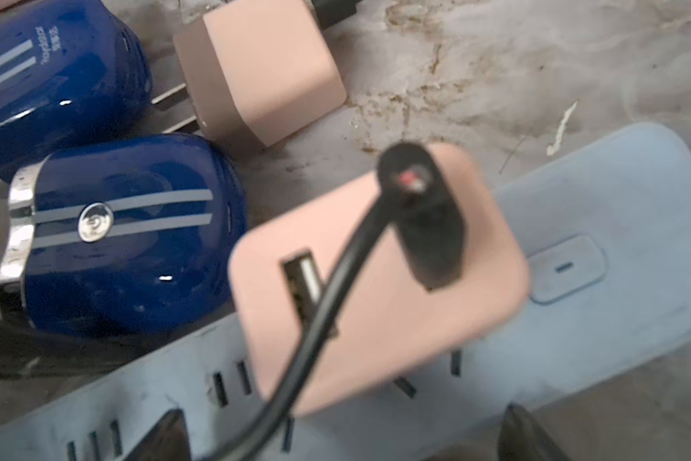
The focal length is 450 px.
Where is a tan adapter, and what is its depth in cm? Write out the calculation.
Location: (263, 82)
Edge pixels: (191, 102), (323, 37)
Size in pixels = sqrt((323 - 191)**2 + (102 - 37)**2) = 147 px
Physical size ~ 4.3 cm
Depth = focal length * physical size / size in pixels = 450 * 4.3 / 147 = 13.2 cm
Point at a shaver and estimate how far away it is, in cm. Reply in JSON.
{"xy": [40, 87], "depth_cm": 14.5}
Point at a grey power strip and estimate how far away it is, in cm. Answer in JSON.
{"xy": [650, 268], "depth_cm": 10.2}
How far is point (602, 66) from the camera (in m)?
0.139
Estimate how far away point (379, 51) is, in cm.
15.7
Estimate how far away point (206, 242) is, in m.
0.123
